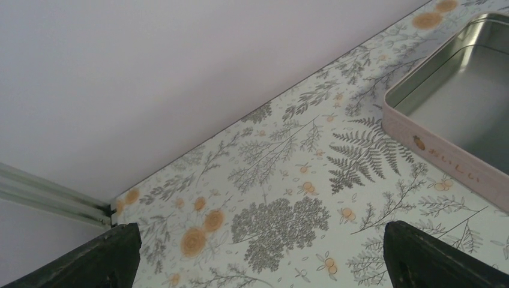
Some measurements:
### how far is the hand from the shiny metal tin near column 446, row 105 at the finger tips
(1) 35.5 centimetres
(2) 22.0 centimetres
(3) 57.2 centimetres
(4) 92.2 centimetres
1

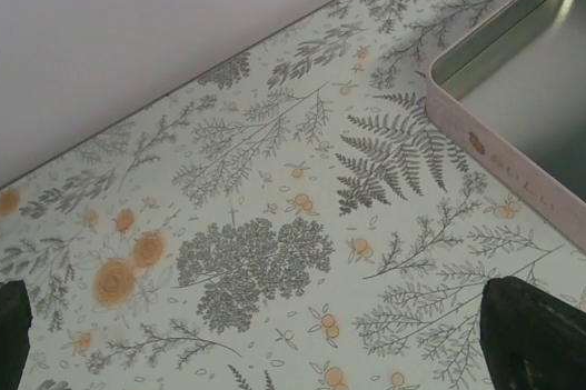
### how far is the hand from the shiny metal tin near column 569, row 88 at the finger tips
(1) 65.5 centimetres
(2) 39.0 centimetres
2

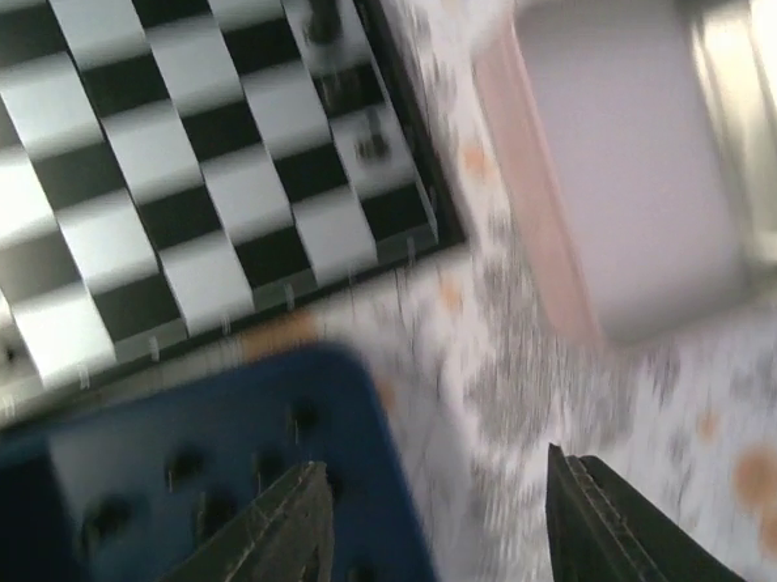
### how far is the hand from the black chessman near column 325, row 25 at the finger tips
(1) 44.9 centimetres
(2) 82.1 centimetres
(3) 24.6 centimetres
3

